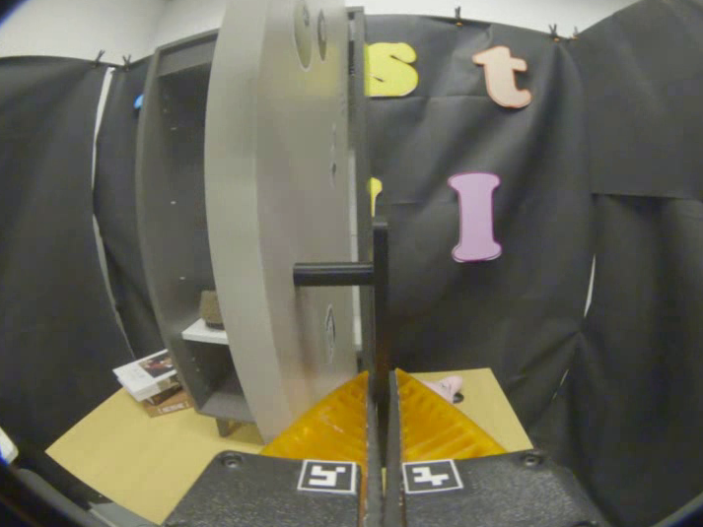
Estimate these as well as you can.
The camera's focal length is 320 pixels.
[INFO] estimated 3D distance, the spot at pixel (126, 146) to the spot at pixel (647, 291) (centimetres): 181.4
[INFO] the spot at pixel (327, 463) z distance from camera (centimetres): 6.5
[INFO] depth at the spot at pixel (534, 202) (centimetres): 86.7
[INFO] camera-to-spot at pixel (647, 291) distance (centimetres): 58.5
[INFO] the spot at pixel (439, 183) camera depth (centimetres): 91.0
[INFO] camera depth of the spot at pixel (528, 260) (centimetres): 91.0
